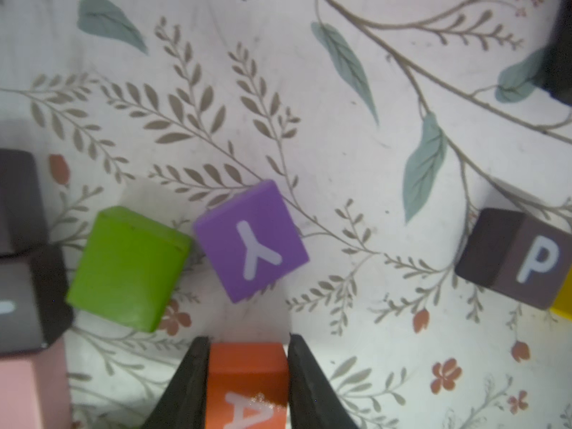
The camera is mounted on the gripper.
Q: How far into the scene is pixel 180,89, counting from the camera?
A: 81 mm
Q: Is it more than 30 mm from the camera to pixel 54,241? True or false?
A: true
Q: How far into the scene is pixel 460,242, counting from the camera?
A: 117 mm
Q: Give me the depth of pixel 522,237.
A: 103 mm
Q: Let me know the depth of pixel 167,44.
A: 78 mm
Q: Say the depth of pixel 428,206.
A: 111 mm
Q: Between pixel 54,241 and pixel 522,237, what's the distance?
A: 172 mm
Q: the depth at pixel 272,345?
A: 97 mm
